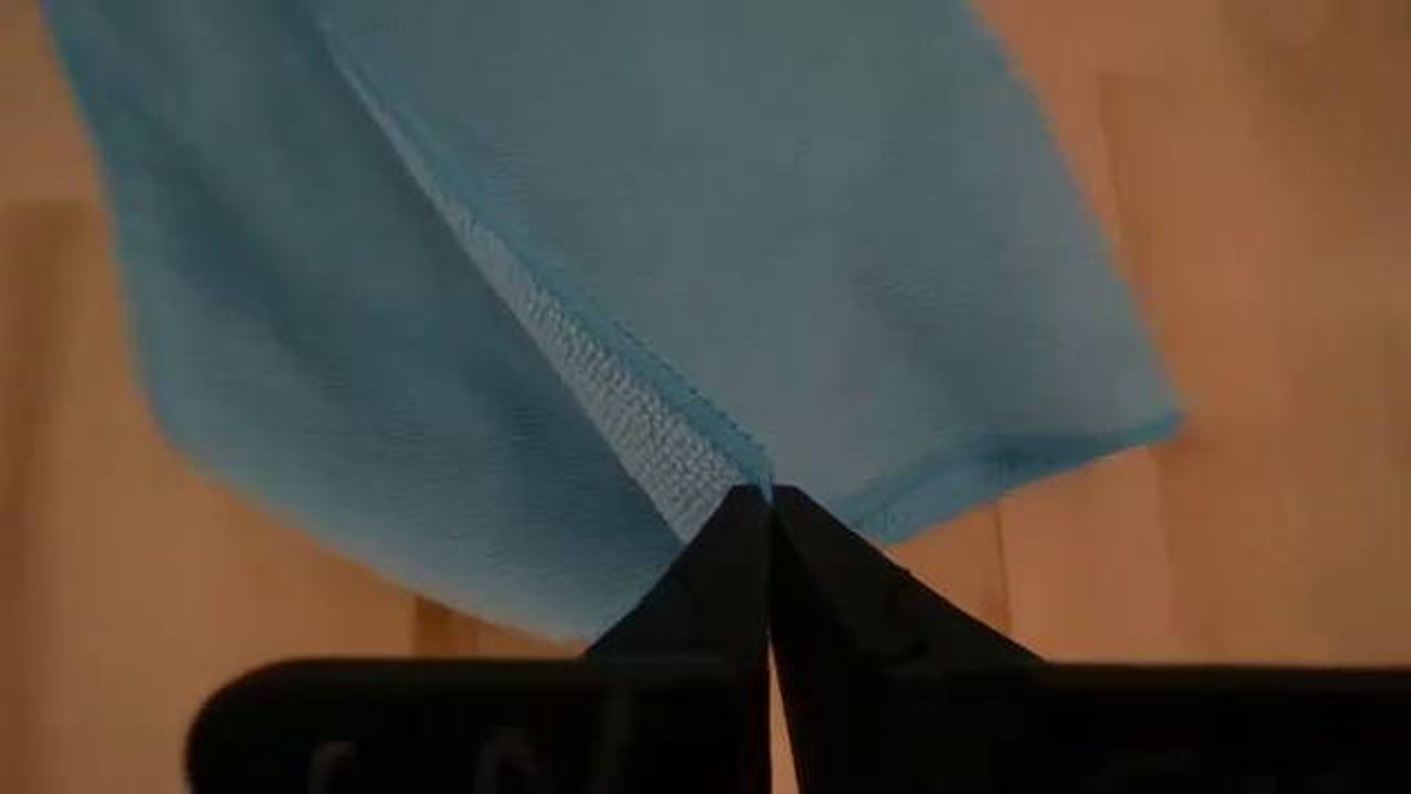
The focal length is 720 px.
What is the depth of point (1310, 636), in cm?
18.3
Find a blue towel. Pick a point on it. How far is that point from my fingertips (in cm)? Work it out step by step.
Where the fingertips would meet: at (777, 529), depth ≈ 11.0 cm
Blue towel: at (580, 261), depth ≈ 16.5 cm
Ahead = object depth - fingertip depth = 16.5 - 11.0 = 5.5 cm
Right of the fingertips ≈ -4.0 cm
Down from the fingertips ≈ -5.2 cm
Total distance = sqrt(ahead^2 + right^2 + down^2) = sqrt(5.5^2 + (-4.0)^2 + (-5.2)^2) = 8.6 cm
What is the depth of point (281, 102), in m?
0.156
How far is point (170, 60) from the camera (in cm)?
15.1
